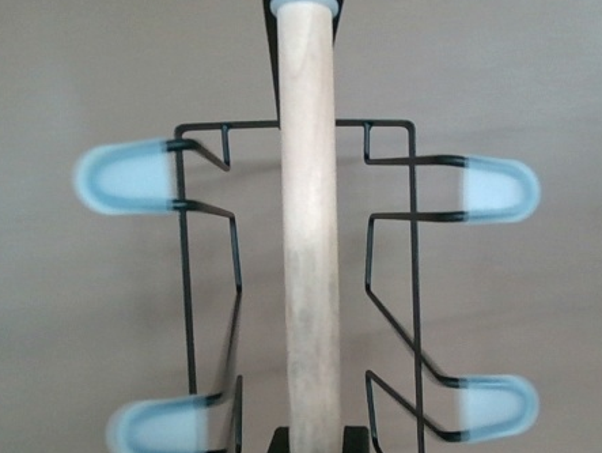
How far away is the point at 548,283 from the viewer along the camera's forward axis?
0.39 meters

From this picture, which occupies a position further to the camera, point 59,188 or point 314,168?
point 59,188

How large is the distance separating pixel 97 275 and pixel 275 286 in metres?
0.13

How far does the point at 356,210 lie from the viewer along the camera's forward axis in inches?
15.56

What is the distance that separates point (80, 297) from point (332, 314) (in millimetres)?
320

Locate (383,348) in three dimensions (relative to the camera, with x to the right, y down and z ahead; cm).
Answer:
(6.4, 9.5, 39.9)

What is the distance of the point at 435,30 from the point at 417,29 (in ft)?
0.04

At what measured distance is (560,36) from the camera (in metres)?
0.38

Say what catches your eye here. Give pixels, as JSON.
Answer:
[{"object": "wire rack", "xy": [394, 267]}]

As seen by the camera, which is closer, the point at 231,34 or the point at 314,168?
the point at 314,168

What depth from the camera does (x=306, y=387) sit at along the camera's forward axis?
0.440ft

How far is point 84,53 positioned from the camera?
0.40 meters

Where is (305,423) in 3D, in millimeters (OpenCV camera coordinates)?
(1, 51, 134)

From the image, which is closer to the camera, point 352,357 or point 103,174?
point 103,174

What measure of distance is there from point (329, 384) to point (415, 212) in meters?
0.26

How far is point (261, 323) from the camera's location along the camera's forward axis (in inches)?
15.81

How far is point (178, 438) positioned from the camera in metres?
0.15

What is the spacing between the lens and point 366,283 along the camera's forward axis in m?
0.40
